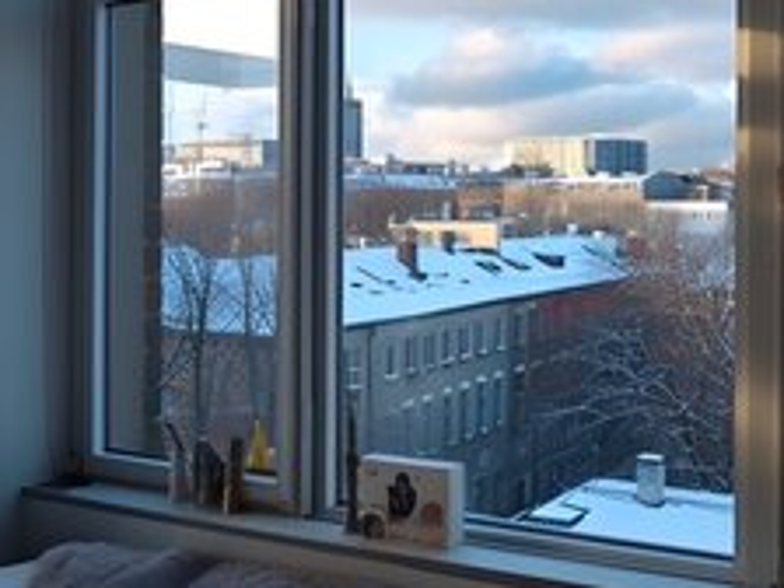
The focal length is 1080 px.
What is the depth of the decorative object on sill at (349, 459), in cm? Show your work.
Edge pixels: (351, 399), (350, 534)
Physical size ≈ 29.5 cm
Apparent size = √((351 − 350)² + (534 − 399)²) = 135 px
Depth = focal length × physical size ÷ apparent size = 1080 × 29.5 ÷ 135 = 236.0 cm
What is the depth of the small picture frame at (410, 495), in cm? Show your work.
Edge pixels: (356, 501), (464, 501)
Physical size ≈ 22.9 cm
Apparent size = 464 − 356 = 108 px
Depth = focal length × physical size ÷ apparent size = 1080 × 22.9 ÷ 108 = 229.0 cm
